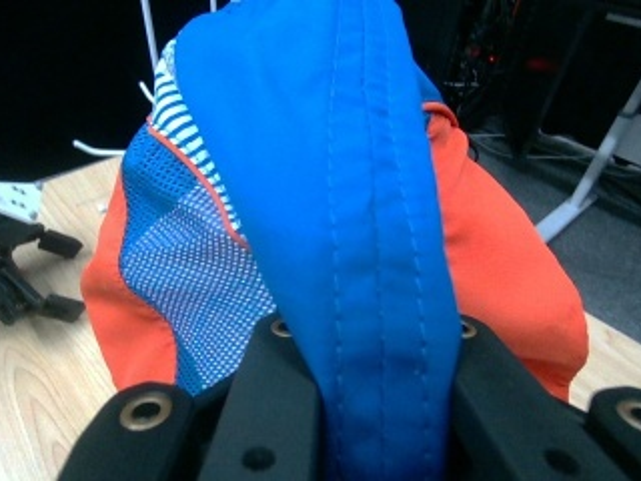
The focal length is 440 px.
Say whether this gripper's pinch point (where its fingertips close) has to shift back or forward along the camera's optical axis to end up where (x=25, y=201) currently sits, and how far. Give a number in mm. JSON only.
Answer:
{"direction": "forward", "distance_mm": 257}

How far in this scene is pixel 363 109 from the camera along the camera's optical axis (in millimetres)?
80

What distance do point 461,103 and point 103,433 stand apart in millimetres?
2125

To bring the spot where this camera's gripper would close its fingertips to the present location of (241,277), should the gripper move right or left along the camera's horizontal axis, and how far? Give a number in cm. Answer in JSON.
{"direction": "left", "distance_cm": 2.5}

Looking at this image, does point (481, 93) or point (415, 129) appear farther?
point (481, 93)

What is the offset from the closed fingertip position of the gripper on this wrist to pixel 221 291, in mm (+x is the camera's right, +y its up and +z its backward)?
(-31, -7, -5)

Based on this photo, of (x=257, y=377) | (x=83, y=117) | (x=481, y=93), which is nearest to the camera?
(x=257, y=377)

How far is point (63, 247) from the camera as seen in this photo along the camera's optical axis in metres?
0.472

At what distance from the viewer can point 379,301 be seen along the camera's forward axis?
6.9 centimetres

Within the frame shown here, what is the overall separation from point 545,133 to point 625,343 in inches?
76.16

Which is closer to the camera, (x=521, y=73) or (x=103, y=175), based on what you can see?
(x=103, y=175)

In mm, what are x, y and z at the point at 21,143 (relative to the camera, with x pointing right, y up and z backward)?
(-822, 267, -1154)

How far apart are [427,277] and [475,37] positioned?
7.094 feet

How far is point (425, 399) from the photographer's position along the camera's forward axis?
0.067m

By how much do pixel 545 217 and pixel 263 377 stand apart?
1.740 meters

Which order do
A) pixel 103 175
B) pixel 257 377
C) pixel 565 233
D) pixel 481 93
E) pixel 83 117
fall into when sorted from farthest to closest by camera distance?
1. pixel 481 93
2. pixel 565 233
3. pixel 83 117
4. pixel 103 175
5. pixel 257 377

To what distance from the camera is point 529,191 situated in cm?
178.8

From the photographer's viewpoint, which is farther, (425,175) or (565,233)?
(565,233)

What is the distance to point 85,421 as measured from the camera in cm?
35.5

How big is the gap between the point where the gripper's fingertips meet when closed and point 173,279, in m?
0.047

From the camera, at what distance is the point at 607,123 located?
1927 millimetres

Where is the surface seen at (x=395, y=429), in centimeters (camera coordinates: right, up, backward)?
(1.1, -2.9, -6.7)

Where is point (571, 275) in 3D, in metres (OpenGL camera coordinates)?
(0.810, -0.113, -1.430)

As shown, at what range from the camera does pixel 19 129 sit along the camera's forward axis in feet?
3.704

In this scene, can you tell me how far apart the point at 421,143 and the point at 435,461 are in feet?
0.172

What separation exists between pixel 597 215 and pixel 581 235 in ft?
0.579

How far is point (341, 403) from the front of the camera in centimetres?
6.7
